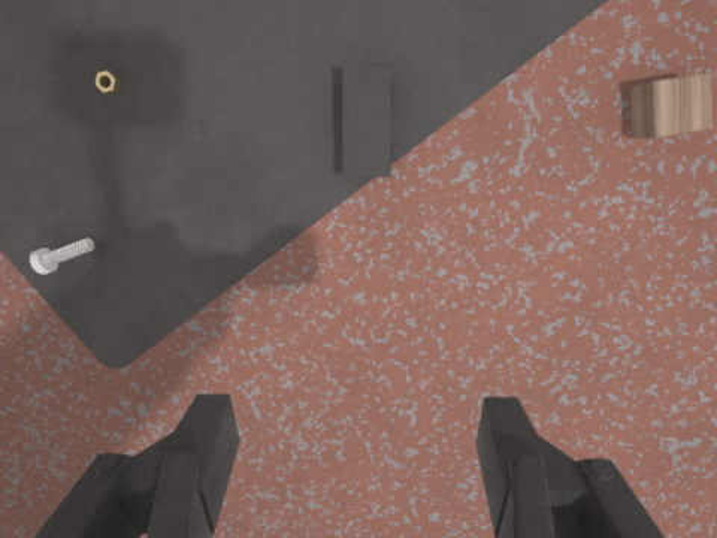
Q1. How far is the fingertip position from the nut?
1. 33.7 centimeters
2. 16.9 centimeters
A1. 1. 33.7 centimeters

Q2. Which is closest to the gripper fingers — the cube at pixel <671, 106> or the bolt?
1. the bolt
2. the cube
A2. 2. the cube

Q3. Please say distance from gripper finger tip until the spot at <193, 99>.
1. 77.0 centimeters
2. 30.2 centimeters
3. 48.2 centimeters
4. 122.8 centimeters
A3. 2. 30.2 centimeters

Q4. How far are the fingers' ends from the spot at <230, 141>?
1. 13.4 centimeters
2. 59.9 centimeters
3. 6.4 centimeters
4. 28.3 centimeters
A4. 4. 28.3 centimeters

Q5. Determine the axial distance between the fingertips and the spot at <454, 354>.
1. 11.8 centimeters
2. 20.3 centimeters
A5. 2. 20.3 centimeters

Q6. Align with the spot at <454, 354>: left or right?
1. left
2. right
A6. 2. right

